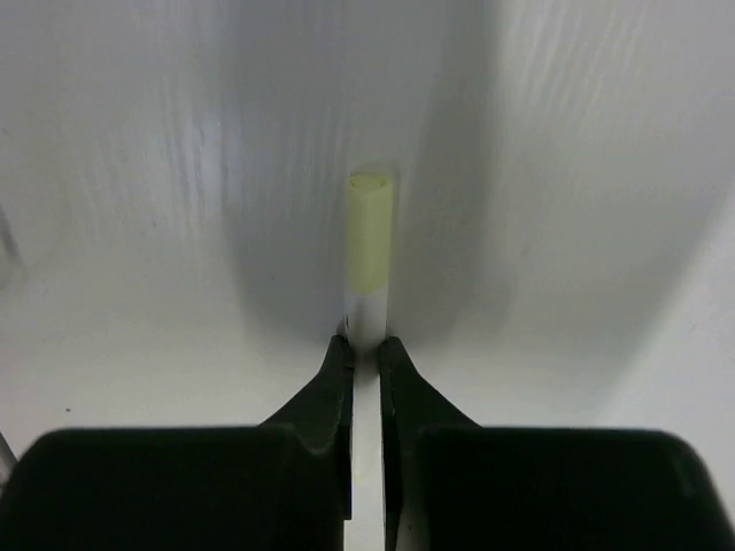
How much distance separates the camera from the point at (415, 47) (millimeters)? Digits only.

98

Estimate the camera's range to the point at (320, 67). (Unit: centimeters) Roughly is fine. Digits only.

10

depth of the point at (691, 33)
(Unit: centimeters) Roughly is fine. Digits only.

9

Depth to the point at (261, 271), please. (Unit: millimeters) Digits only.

133

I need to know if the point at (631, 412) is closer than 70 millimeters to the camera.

No.

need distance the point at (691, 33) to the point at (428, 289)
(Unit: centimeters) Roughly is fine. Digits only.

8

